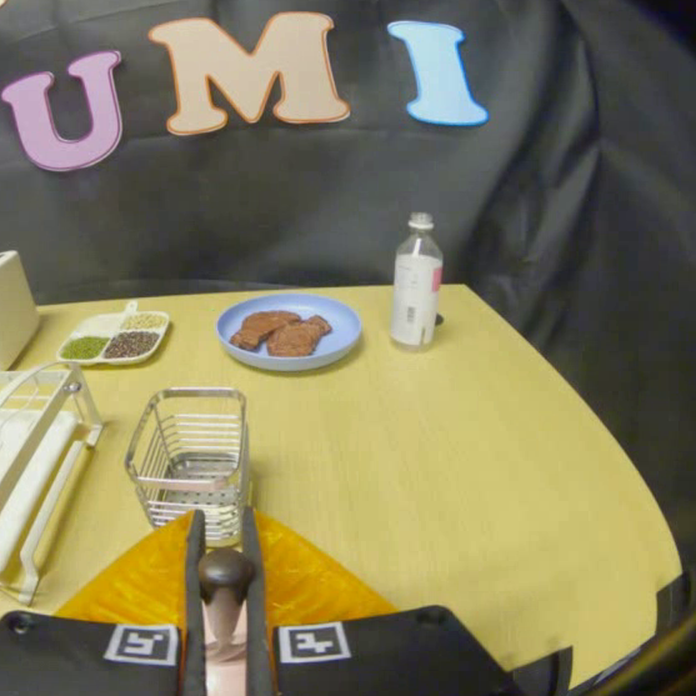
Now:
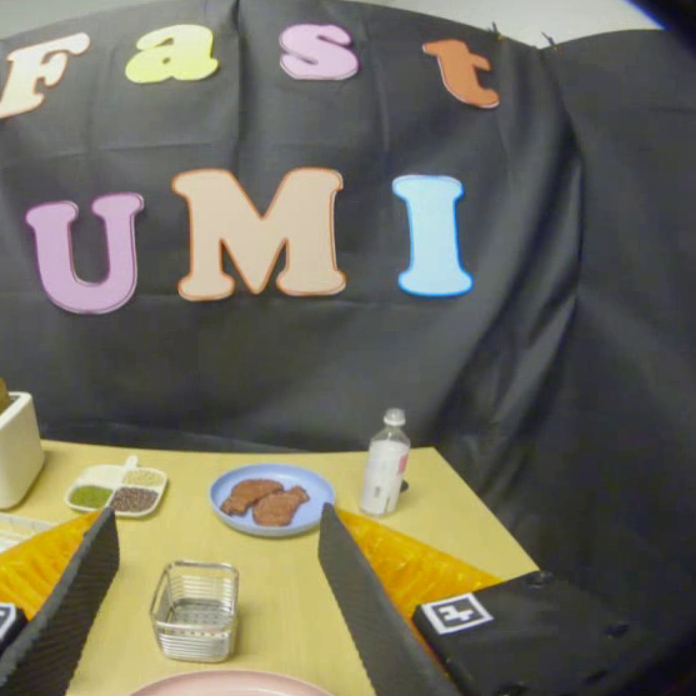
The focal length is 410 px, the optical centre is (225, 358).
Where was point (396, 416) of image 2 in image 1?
[423, 220]
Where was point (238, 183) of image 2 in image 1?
[219, 27]
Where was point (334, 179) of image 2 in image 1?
[323, 20]
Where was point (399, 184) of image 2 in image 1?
[394, 27]
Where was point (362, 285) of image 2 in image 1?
[368, 113]
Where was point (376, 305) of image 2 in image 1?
[386, 133]
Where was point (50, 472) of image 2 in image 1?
[44, 334]
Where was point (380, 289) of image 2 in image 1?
[388, 117]
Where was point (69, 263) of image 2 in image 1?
[50, 125]
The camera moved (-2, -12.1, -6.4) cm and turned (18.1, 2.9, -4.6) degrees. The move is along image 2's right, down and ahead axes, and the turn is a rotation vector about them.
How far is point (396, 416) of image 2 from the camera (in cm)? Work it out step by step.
Match in image 1: (423, 220)
Lens distortion: too large to triangulate
Depth by eye ~ 56.4 cm
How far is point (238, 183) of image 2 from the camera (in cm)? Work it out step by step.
Match in image 1: (219, 27)
Lens distortion: too large to triangulate
Depth by eye ~ 83.7 cm
